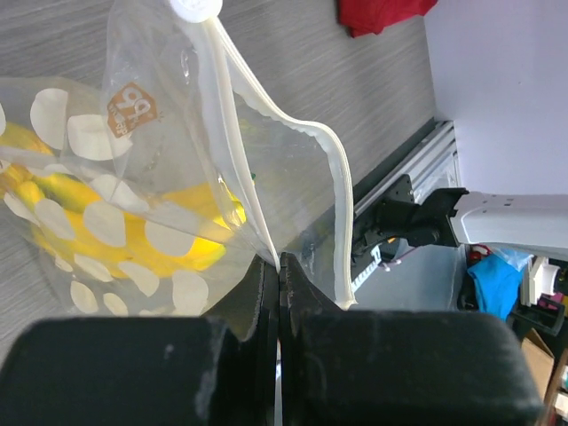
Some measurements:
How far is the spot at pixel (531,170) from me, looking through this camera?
70.2 cm.

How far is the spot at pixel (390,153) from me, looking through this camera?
62.1 cm.

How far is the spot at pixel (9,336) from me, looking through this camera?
28.7 cm.

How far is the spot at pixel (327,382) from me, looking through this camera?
3.1 cm.

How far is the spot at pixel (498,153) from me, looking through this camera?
72.9 cm.

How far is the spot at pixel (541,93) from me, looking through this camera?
61.5 cm.

